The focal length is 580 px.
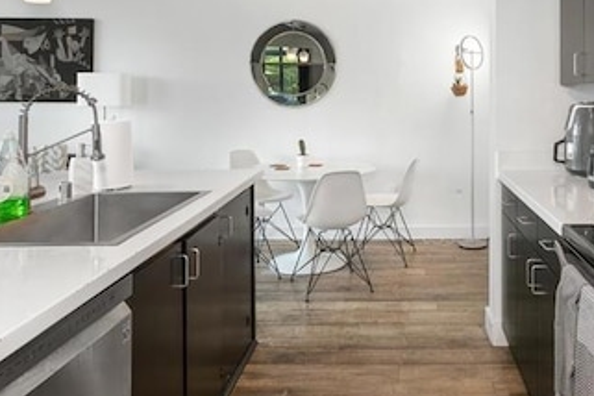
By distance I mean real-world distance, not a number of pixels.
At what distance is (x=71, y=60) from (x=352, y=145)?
2.51 meters

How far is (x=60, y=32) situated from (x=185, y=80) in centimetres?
112

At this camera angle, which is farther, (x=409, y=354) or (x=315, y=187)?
(x=315, y=187)

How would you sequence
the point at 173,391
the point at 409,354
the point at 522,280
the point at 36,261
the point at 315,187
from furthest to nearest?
the point at 315,187
the point at 409,354
the point at 522,280
the point at 173,391
the point at 36,261

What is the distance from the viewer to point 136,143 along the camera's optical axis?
5384 millimetres

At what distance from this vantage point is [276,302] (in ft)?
12.6

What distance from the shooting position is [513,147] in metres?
2.88

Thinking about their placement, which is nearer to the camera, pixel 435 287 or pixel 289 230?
pixel 435 287

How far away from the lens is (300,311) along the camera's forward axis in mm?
3638

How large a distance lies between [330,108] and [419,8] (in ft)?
3.87

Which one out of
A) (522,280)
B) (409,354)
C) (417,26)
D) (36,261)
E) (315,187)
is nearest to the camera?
(36,261)

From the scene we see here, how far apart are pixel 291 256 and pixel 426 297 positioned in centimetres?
133

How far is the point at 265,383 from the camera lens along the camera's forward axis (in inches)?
110

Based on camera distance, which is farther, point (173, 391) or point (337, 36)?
point (337, 36)

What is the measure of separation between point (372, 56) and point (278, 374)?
304cm

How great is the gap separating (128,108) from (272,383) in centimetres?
331

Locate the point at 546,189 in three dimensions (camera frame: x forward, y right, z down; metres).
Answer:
(2.23, 1.01, -0.03)

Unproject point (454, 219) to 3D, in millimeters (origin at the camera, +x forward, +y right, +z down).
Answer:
(5161, 1421, 196)

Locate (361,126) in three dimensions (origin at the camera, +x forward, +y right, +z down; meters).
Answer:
(5.11, 0.58, -0.63)

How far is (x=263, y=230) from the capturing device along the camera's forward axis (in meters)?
5.29

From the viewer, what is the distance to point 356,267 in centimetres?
448

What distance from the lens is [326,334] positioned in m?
3.27

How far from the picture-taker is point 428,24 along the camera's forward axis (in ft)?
16.0
